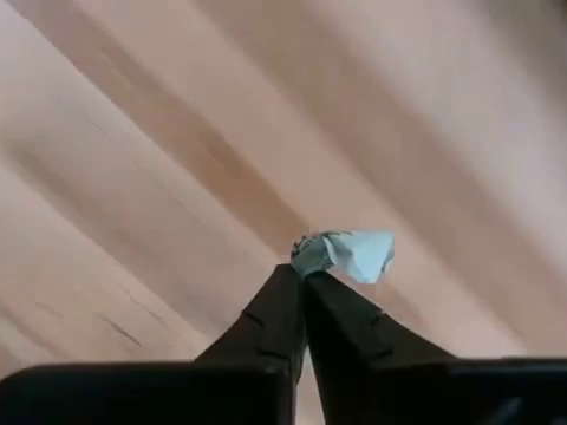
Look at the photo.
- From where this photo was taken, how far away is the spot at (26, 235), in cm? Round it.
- 15 centimeters
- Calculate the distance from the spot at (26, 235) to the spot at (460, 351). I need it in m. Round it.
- 0.19 meters
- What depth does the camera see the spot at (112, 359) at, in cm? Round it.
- 16 centimeters
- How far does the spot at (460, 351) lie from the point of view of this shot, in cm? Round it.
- 18 centimeters
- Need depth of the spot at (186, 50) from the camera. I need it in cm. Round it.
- 14 centimeters
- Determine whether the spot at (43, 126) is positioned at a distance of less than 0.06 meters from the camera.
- no
